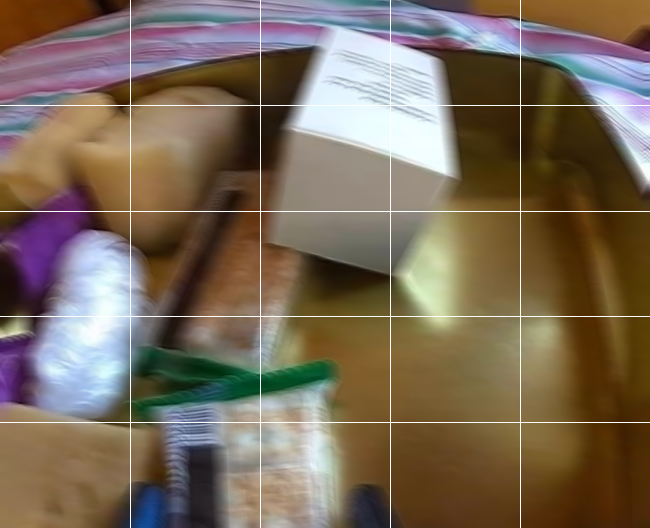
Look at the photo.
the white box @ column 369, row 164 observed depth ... 5.3 inches
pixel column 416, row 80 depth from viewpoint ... 6.6 inches
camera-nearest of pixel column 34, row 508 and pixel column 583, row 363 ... pixel column 34, row 508
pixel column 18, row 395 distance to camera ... 5.3 inches
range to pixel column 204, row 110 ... 7.9 inches
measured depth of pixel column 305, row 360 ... 6.3 inches
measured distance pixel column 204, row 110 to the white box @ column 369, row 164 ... 4.1 inches
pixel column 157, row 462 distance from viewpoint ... 4.5 inches
